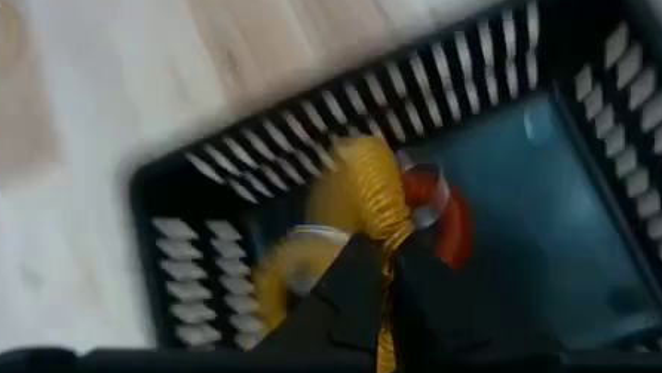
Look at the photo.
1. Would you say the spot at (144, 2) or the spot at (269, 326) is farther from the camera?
The spot at (144, 2).
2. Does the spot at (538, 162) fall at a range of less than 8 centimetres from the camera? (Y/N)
N.
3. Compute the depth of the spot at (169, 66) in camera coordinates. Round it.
Approx. 22 centimetres.
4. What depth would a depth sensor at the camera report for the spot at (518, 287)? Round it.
Approx. 16 centimetres.
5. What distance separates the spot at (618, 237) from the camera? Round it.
Approx. 15 centimetres.
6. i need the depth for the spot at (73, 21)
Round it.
Approx. 25 centimetres.
